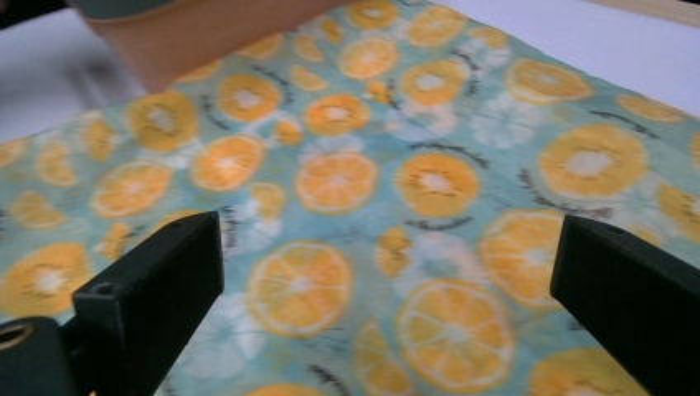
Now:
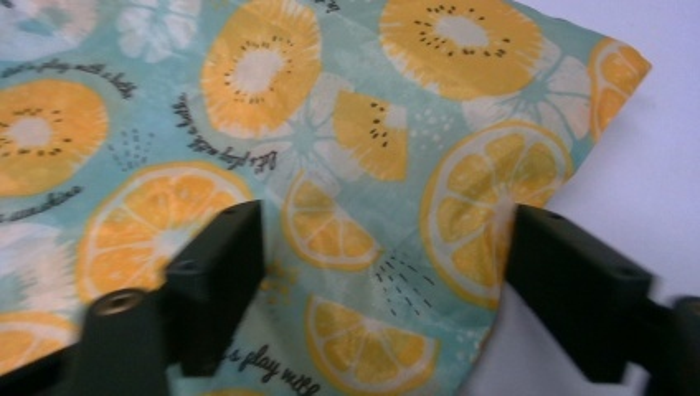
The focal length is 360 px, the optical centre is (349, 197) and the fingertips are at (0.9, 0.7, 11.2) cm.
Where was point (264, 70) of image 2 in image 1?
[594, 163]
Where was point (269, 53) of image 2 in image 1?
[599, 155]
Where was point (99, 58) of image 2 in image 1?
[462, 143]
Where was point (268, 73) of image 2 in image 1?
[598, 165]
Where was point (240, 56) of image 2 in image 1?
[571, 154]
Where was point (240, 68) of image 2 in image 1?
[572, 160]
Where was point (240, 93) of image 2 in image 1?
[572, 173]
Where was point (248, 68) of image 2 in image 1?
[579, 161]
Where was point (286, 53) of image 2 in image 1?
[613, 156]
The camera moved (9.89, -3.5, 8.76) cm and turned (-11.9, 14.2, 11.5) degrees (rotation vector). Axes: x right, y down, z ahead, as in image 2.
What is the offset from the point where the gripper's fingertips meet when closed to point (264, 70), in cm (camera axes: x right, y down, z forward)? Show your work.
In image 1: (594, 163)
Lens distortion: small
With the camera's turn undone = (594, 163) rotated by (11.9, -14.2, -11.5) degrees = (472, 57)
Parallax in x = 472 - 264 = 208 px
Pixels from centre = 472 - 349 = 123 px
Depth = (focal length · move right - pixels from centre · move ahead) / parallax = (360 · 9.89 - 123 · 8.76) / 208 = (3560.4 - 1077.48) / 208 = 2482.92 / 208 = 11.9 cm
Right of the camera = (x - centre x) · depth / focal length = (264 - 349) · 11.9 / 360 = -2.8 cm
Down from the camera = (y - centre y) · depth / focal length = (70 - 197) · 11.9 / 360 = -4.2 cm
From the fingertips = (right, down, depth) - fingertips = (-2.8, -4.2, 11.9) - (0.9, 0.7, 11.2) = (-3.7, -4.9, 0.7) cm
Between the fingers? no
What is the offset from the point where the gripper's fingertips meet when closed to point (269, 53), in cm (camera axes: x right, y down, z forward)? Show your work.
In image 1: (599, 155)
Lens distortion: small
With the camera's turn undone = (599, 155) rotated by (11.9, -14.2, -11.5) degrees = (475, 48)
Parallax in x = 475 - 269 = 206 px
Pixels from centre = 475 - 349 = 126 px
Depth = (focal length · move right - pixels from centre · move ahead) / parallax = (360 · 9.89 - 126 · 8.76) / 206 = (3560.4 - 1103.76) / 206 = 2456.64 / 206 = 11.9 cm
Right of the camera = (x - centre x) · depth / focal length = (269 - 349) · 11.9 / 360 = -2.6 cm
Down from the camera = (y - centre y) · depth / focal length = (53 - 197) · 11.9 / 360 = -4.8 cm
From the fingertips = (right, down, depth) - fingertips = (-2.6, -4.8, 11.9) - (0.9, 0.7, 11.2) = (-3.5, -5.5, 0.7) cm
Between the fingers? no
